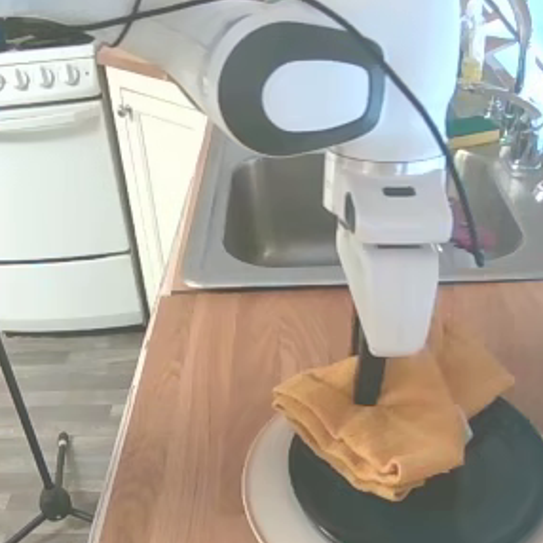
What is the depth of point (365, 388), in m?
0.621
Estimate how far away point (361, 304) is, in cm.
54.7
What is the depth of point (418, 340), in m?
0.500
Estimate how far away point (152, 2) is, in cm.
53.0
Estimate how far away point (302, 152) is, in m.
0.482
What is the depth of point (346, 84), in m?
0.458
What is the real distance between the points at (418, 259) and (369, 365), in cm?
14.6
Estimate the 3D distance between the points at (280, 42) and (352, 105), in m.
0.061
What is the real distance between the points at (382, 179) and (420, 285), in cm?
8.0
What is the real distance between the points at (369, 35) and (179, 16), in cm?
15.1
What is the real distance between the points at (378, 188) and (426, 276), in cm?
6.9
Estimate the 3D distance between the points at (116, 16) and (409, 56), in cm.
20.6
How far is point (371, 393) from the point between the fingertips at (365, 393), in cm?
1.3
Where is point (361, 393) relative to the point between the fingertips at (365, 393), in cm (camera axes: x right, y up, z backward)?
-0.6, 0.2, 1.3
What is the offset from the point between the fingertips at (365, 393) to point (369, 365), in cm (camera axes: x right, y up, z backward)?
-0.4, 2.8, 3.2
